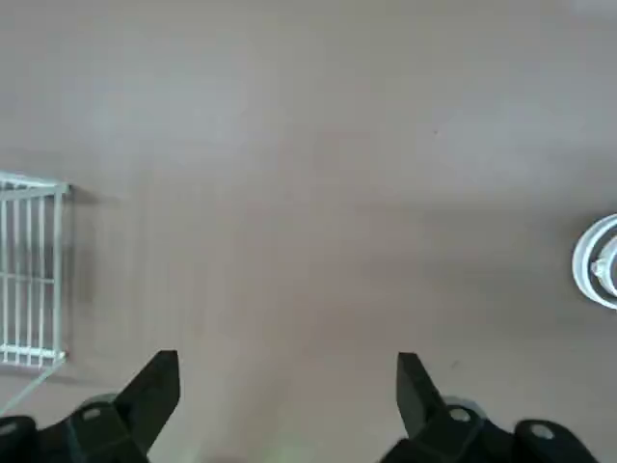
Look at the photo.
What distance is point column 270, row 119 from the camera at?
57.3 cm
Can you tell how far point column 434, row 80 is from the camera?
55.9 cm
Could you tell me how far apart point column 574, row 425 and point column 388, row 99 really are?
66.3 cm
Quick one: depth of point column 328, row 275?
62.0 cm
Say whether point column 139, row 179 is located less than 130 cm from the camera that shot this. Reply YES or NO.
YES
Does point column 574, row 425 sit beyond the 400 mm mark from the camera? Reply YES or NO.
YES
